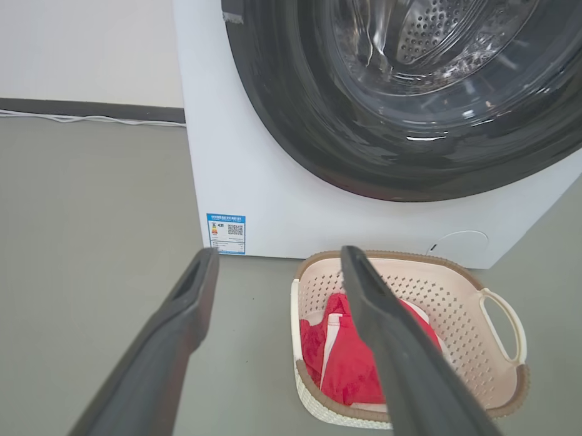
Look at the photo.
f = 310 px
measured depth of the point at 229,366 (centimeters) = 48.9
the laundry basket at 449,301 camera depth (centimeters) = 51.7
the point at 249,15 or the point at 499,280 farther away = point at 499,280
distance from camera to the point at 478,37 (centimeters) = 38.3
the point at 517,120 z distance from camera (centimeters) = 40.1
